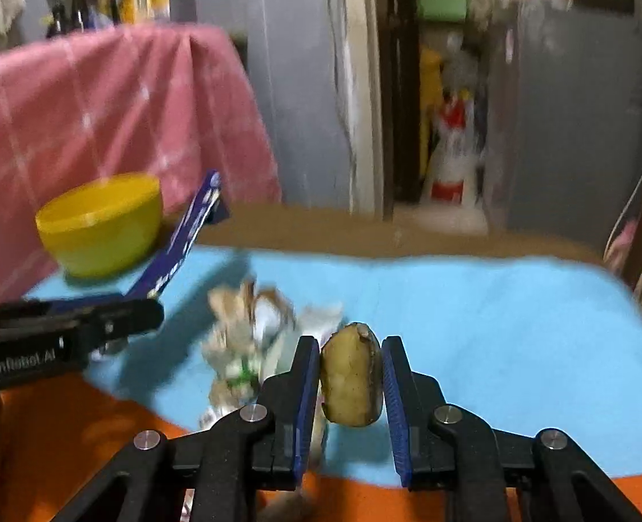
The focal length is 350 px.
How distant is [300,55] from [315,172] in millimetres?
250

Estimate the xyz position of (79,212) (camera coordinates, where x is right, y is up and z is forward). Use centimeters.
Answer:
(-27.6, 5.3, 32.9)

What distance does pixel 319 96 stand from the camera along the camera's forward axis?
63.4cm

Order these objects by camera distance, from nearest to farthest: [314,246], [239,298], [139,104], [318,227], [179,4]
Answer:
1. [239,298]
2. [314,246]
3. [318,227]
4. [139,104]
5. [179,4]

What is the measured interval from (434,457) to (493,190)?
4.295ft

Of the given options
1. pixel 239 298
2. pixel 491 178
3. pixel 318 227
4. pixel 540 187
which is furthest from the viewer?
pixel 491 178

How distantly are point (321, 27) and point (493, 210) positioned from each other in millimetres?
937

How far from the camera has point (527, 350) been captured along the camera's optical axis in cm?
14.8

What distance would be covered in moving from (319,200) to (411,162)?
2.839ft

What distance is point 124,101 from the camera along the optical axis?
0.374 m

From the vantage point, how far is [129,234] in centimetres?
27.6

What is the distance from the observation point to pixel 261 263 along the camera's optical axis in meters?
0.268

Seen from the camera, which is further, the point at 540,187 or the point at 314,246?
the point at 540,187

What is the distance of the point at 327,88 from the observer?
0.621 meters

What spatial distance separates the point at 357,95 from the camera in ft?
2.016

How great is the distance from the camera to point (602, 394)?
108 millimetres

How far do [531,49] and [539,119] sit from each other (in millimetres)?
205

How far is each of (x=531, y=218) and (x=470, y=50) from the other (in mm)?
823

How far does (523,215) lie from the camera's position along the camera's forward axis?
38.29 inches

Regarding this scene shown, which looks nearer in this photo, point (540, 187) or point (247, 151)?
point (247, 151)

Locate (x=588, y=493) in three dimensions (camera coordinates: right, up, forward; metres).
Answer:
(0.053, -0.048, 0.043)

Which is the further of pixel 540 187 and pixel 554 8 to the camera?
pixel 540 187

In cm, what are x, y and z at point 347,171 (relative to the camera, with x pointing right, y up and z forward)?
(5.4, 18.2, 70.0)
